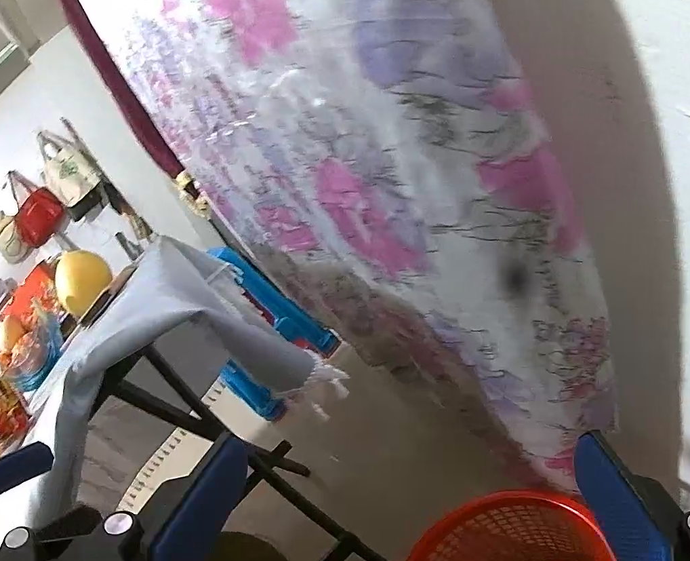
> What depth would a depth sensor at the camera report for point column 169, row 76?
The camera is 444 millimeters from point column 169, row 76.
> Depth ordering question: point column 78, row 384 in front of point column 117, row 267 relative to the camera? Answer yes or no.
Yes.
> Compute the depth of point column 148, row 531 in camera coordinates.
Roughly 68 millimeters.
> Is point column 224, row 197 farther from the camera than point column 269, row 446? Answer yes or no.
No.
